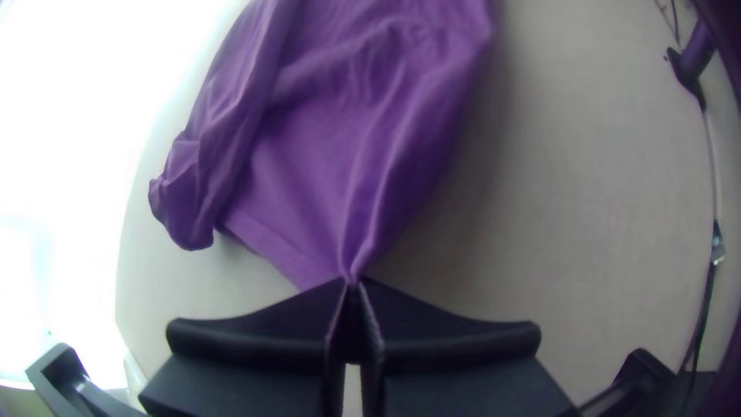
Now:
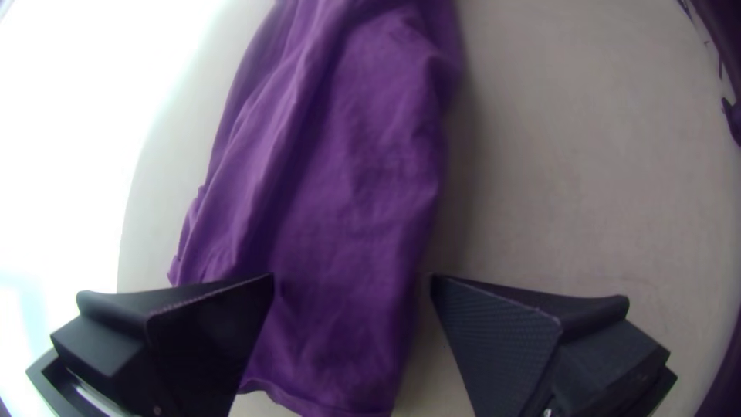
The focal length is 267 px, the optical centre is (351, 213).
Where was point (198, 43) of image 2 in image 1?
[209, 32]
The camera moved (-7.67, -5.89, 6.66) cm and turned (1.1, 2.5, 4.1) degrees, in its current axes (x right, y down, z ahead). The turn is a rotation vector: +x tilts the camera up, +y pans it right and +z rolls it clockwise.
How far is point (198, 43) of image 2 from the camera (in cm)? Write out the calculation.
Match in image 1: (209, 32)
Lens distortion: too large to triangulate
Depth: about 27.8 cm
